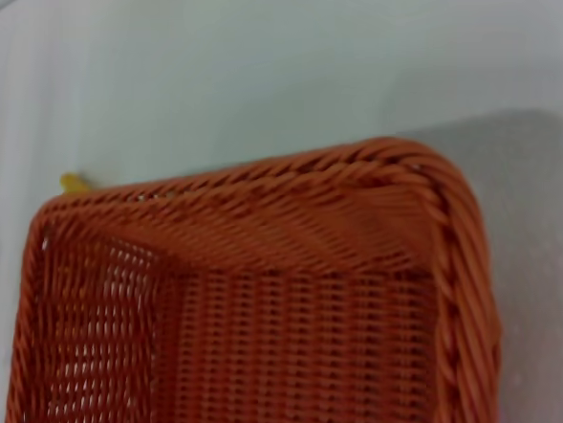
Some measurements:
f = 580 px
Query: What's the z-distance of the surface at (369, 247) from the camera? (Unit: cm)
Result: 27.4 cm, roughly.
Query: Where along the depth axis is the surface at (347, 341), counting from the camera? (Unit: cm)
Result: 29.8 cm.
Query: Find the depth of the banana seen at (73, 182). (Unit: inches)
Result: It's about 18.2 in away.
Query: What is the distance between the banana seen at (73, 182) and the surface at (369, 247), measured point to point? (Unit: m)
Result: My estimate is 0.284 m.
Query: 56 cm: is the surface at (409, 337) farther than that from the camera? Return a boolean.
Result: False
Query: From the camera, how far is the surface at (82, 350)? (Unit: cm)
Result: It's roughly 33.7 cm from the lens.
